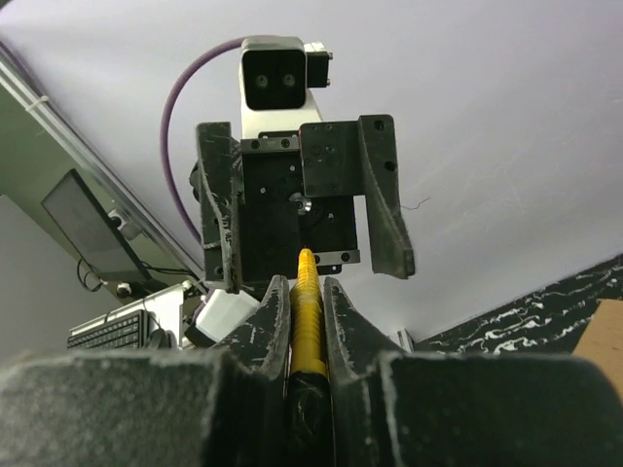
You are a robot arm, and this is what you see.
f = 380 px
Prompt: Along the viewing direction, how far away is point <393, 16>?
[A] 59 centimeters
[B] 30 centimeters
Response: A

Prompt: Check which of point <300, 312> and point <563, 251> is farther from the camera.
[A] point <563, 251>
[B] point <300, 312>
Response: A

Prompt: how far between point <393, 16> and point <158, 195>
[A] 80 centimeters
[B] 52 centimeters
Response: B

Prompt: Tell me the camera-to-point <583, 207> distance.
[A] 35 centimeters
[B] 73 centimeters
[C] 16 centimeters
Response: B

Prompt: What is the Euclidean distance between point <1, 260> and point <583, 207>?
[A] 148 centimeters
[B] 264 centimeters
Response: B

